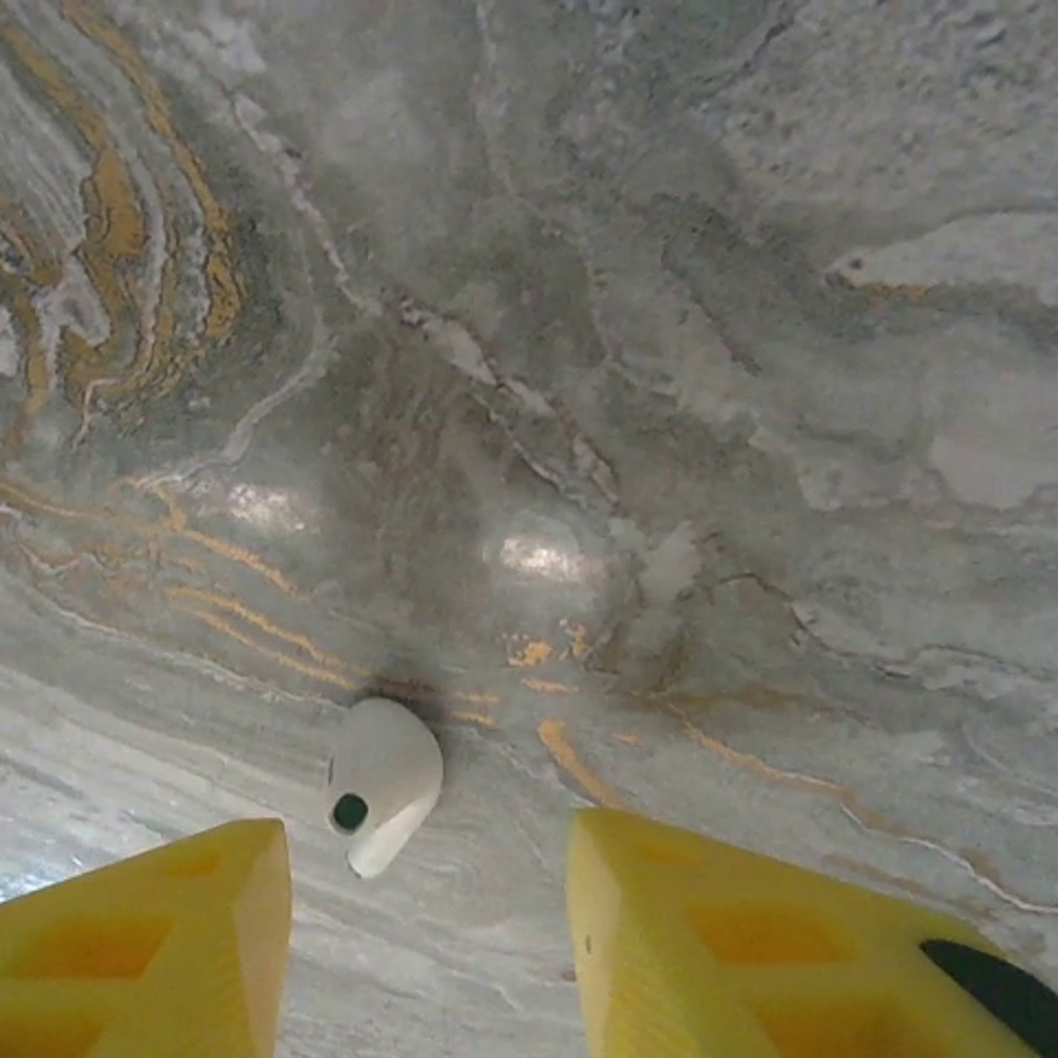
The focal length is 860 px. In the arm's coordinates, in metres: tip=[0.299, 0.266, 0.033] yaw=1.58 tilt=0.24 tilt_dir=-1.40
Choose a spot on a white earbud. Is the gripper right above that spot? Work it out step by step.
White earbud: pixel (378, 783)
Spot straight below the gripper: (462, 739)
Error right in the image ~ -0.008 m
Error up in the image ~ -0.001 m
Image right, in the arm's axes = (cos(yaw), sin(yaw)) = (cos(1.58), sin(1.58)) = (-0.009, 1.000)
Image up, in the arm's axes = (-sin(yaw), cos(yaw)) = (-1.000, -0.009)
Move = error right * image right + error up * image up = -0.008 * (-0.009, 1.000) + (-0.001) * (-1.000, -0.009) = (0.001, -0.008) m
Goal = tip + move = (0.299, 0.266) + (0.001, -0.008) = (0.300, 0.258) m
Distance to move = sqrt(0.001**2 + (-0.008)**2) = 0.008 m
Lined up (within 0.02 m)? 0.008 < 0.02, so yes
